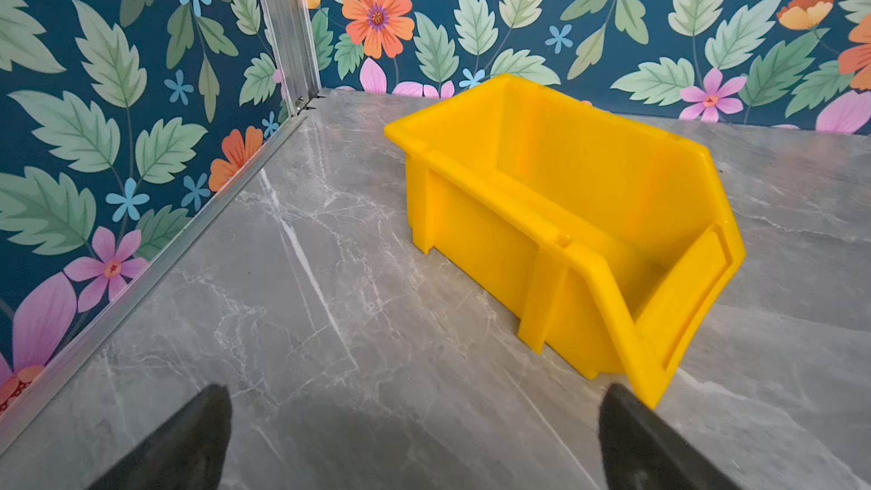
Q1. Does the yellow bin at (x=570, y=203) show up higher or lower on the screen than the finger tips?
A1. The yellow bin at (x=570, y=203) is higher in the 2D image.

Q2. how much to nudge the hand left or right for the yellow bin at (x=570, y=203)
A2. 11.7 centimeters right, approximately.

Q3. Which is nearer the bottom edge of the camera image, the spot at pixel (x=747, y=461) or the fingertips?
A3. The spot at pixel (x=747, y=461) is nearer the bottom of the camera image than the fingertips.

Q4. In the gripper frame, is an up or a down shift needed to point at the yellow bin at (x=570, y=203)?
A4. It's down.

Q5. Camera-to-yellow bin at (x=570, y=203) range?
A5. Approximately 28.5 centimeters.

